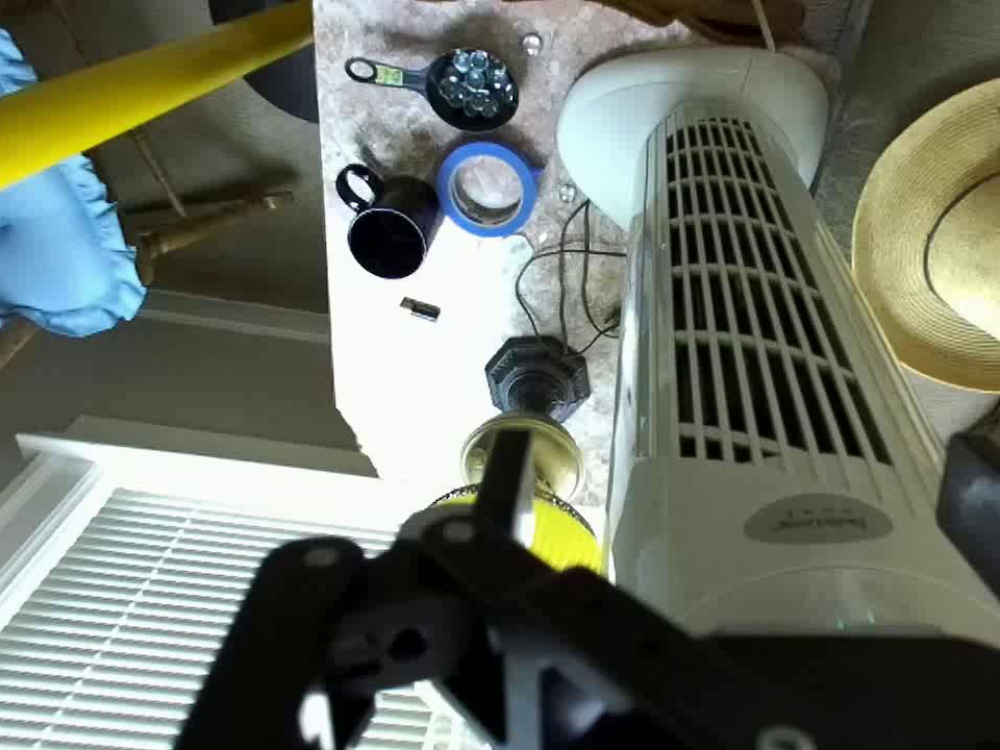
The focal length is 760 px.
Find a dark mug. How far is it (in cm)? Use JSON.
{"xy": [392, 227], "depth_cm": 77.0}
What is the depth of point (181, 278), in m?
1.616
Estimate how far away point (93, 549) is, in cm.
107.2
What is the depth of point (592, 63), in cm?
72.6
